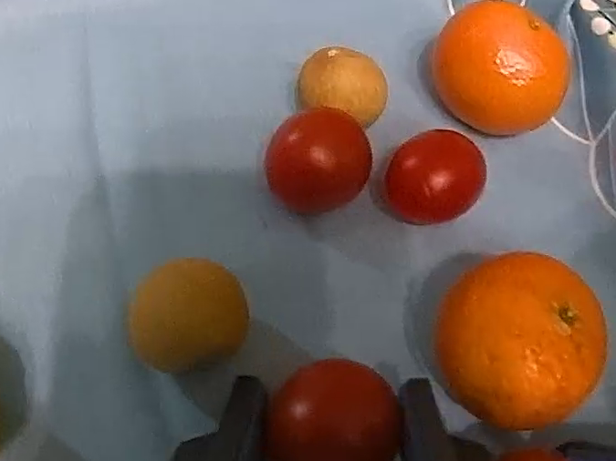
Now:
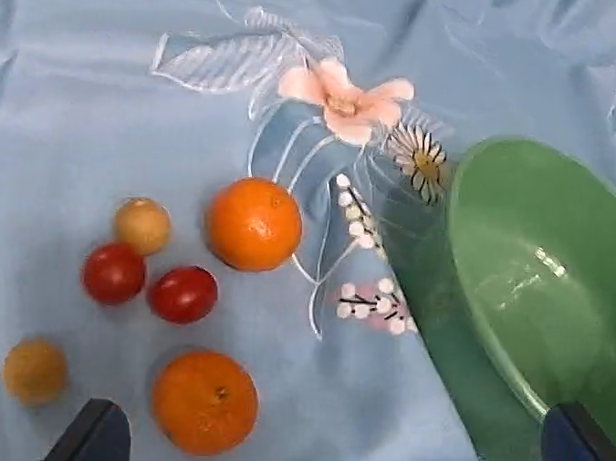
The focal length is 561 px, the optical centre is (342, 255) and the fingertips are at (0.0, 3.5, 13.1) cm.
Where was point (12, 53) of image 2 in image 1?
out of view
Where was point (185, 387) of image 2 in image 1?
[509, 314]
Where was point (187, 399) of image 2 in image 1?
[524, 330]
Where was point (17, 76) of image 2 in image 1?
out of view
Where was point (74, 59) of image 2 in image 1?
out of view
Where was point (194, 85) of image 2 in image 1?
out of view
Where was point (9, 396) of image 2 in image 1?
[174, 396]
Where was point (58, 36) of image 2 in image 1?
out of view
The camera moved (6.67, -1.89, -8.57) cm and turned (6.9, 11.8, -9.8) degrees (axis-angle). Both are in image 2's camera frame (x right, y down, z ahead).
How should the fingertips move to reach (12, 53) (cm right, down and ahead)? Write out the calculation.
Same point in image 1: out of view, so can't triangulate
Estimated depth ≈ 23.9 cm
Right of the camera ≈ -17.0 cm
Down from the camera ≈ -10.4 cm
Offset = (right, down, depth) − fingertips = (-17.0, -10.4, 23.9) − (0.0, 3.5, 13.1) = (-17.0, -13.9, 10.8) cm
Is that point where the fingertips would close? no
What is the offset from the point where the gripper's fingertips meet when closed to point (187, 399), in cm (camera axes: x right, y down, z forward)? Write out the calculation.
Same point in image 1: (524, 330)
Lens distortion: small
Without the rotation = (524, 330) rotated by (-6.9, -11.8, 9.8) degrees = (385, 415)
Shift in x = 385 − 187 = 198 px
Pixels from centre = 385 − 342 = 43 px
Depth = (focal length × move right − pixels from centre × move ahead) ÷ shift = (561 × 6.67 − 43 × (-8.57)) ÷ 198 = (3741.87 − (-368.51)) ÷ 198 = 4110.38 ÷ 198 = 20.8 cm
Right of the camera ≈ -6.1 cm
Down from the camera ≈ 5.6 cm
Offset = (right, down, depth) − fingertips = (-6.1, 5.6, 20.8) − (0.0, 3.5, 13.1) = (-6.1, 2.1, 7.7) cm
Is that point where the fingertips would close? no
